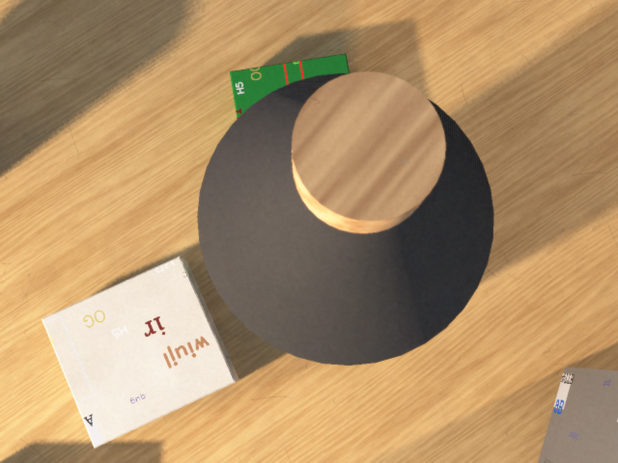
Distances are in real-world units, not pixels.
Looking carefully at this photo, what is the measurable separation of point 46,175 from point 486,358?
286mm

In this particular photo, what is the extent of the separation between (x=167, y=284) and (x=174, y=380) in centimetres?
5.3

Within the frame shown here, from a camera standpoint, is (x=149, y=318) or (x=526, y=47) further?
(x=526, y=47)

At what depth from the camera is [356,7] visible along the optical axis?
48.2 cm

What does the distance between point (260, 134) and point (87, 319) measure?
0.853 ft

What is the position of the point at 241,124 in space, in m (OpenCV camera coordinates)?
(-0.019, -0.031, 0.221)

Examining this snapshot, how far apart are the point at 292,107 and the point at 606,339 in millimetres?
325

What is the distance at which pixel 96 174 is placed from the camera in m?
0.46

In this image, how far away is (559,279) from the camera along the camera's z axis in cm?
45.7

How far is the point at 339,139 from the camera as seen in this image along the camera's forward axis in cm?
14.8

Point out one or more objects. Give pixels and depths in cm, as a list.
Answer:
- box [139, 350]: 42.1 cm

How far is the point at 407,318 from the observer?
0.669 ft

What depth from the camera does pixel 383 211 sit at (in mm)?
146

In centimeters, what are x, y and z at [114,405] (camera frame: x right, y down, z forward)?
(-10.6, 9.5, 41.7)

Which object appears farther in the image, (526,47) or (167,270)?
(526,47)

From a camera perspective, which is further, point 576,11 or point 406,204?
point 576,11

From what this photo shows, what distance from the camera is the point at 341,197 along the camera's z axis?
14.6 cm

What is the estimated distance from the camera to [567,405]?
0.42 meters
